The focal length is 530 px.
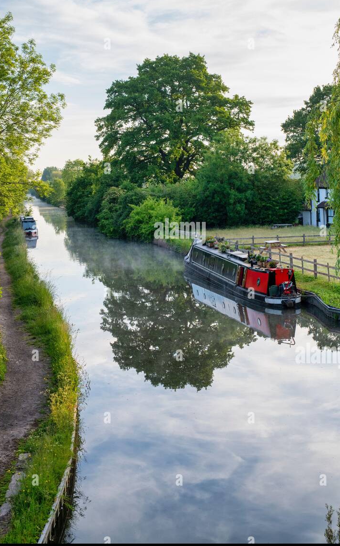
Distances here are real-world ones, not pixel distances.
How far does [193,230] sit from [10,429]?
119ft

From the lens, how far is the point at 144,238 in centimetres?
4672

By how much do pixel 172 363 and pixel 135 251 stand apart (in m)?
26.3

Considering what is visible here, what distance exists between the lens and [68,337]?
51.7 ft

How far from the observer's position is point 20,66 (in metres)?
22.0

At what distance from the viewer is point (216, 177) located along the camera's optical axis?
46.0 metres

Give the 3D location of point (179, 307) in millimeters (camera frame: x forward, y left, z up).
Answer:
(22770, -415, -1498)

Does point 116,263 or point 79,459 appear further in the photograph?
point 116,263

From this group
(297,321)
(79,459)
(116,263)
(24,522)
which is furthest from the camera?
(116,263)

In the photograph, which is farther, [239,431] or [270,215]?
[270,215]

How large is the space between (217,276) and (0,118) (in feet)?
40.6

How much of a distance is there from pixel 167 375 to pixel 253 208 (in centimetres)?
3437

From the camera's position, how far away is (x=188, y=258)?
31.5m

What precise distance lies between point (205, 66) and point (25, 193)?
36036 millimetres

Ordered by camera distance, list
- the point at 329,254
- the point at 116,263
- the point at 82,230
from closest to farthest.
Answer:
the point at 329,254, the point at 116,263, the point at 82,230

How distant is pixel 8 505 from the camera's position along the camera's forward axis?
7.77 meters

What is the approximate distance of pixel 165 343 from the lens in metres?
17.6

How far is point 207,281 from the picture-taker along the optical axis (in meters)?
27.8

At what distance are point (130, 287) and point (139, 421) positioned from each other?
15752mm

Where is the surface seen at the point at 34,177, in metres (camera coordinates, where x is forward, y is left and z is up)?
(23.02, 5.91, 4.16)

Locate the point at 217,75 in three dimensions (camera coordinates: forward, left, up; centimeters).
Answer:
(5475, -498, 2069)

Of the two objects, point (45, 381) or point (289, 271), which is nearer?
point (45, 381)

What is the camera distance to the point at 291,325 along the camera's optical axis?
19238mm
